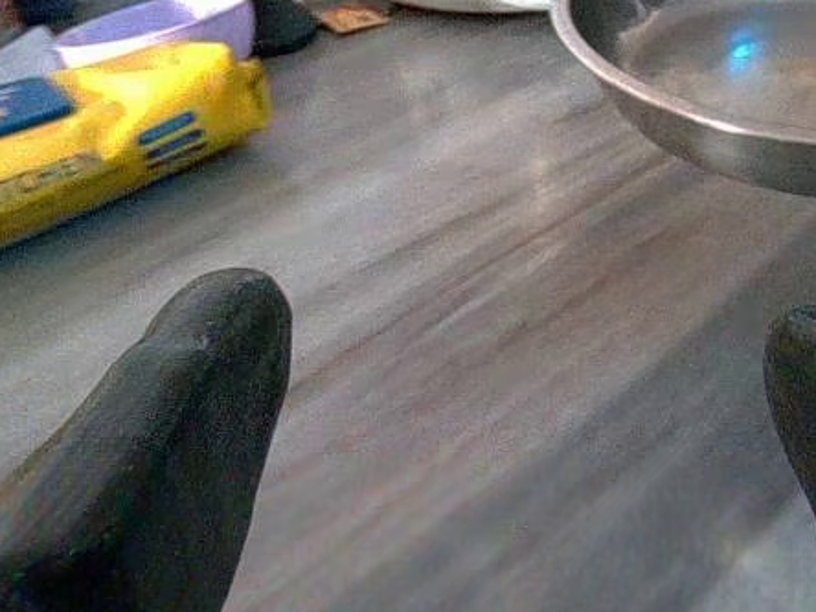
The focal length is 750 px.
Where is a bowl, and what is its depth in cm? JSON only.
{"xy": [214, 13], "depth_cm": 48.8}
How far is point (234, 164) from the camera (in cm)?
39.7
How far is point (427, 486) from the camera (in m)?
0.193
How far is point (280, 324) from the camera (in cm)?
9.4
